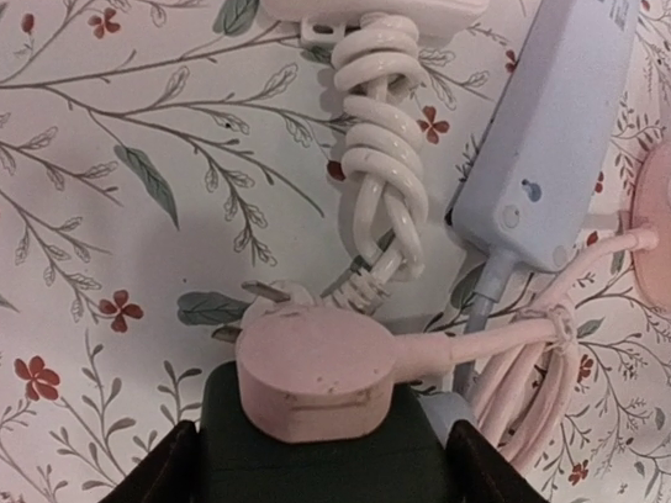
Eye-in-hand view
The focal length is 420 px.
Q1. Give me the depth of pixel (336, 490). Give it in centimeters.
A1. Approximately 7.2cm.

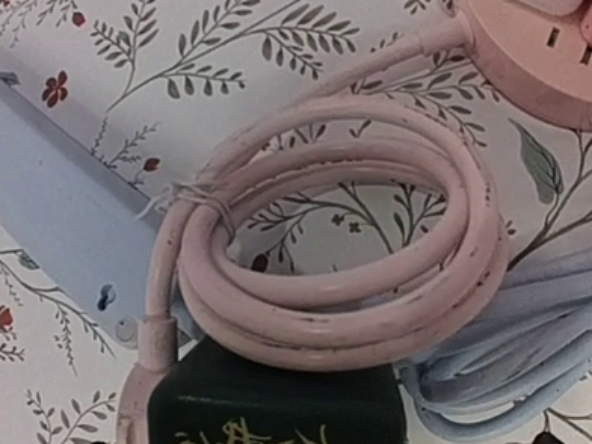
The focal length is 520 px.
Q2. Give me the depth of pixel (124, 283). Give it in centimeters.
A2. Approximately 16.7cm.

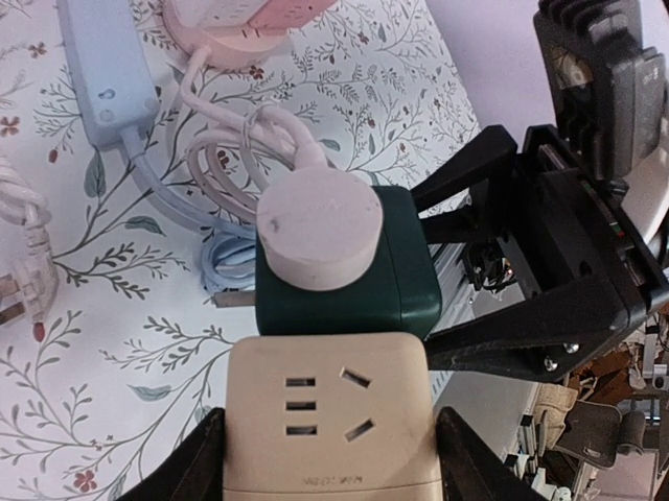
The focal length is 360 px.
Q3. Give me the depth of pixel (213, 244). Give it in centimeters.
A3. Approximately 22.6cm.

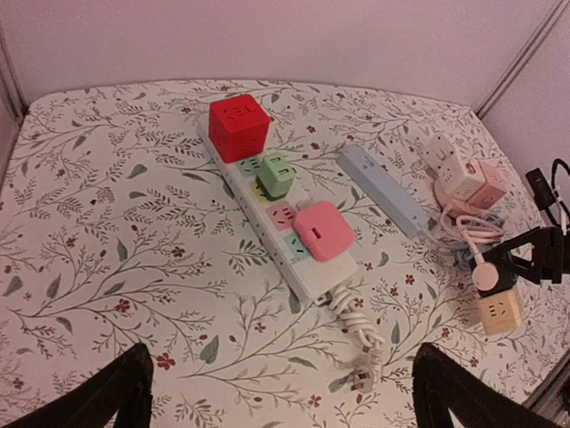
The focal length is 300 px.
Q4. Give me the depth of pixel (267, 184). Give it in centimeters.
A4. Approximately 35.9cm.

